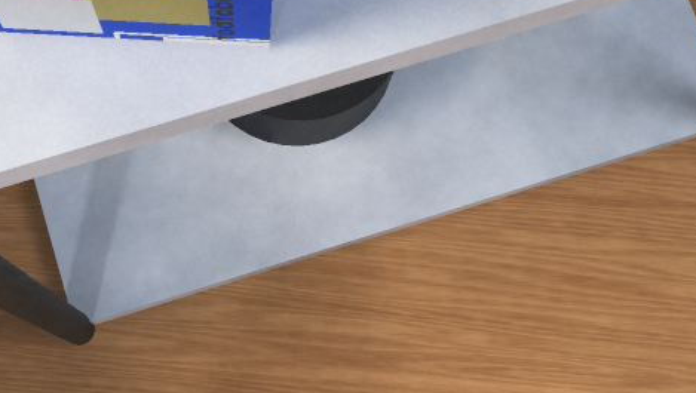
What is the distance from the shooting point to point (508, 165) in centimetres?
58.0

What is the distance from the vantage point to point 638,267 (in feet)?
1.93

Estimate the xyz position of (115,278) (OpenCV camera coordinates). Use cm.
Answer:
(-12.1, 4.3, 54.9)

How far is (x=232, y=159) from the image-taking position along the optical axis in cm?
56.8

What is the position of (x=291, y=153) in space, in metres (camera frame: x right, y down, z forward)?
(-0.030, -0.023, 0.571)

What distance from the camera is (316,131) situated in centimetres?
54.8

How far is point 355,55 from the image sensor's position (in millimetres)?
271

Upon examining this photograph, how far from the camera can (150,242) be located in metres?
0.56

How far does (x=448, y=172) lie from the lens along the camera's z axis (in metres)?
0.58

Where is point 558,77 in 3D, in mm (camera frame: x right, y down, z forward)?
(115, -65, 593)

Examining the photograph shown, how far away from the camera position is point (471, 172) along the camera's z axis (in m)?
0.58

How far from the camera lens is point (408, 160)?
576 millimetres
